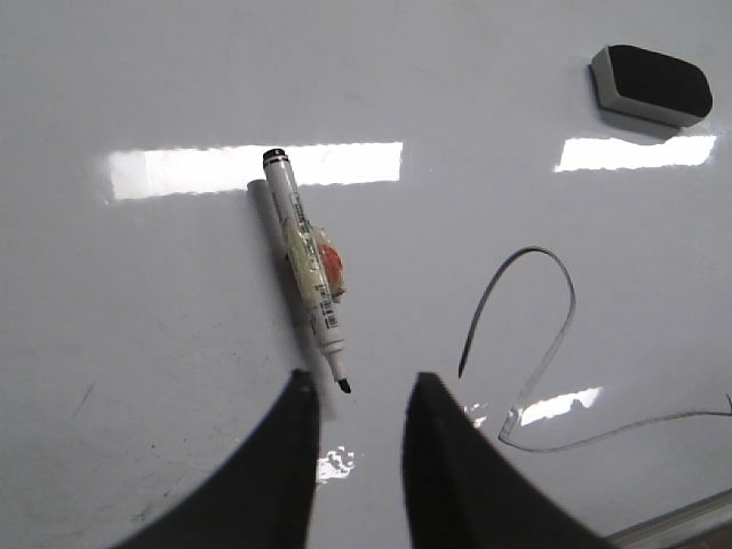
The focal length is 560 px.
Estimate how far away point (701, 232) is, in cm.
46.8
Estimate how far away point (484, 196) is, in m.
0.379
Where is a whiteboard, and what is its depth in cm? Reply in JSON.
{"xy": [153, 336], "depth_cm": 26.0}
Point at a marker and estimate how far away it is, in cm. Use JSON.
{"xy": [303, 254], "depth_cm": 28.7}
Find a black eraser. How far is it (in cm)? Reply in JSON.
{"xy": [657, 86], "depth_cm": 47.4}
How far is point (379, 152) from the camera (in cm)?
35.4
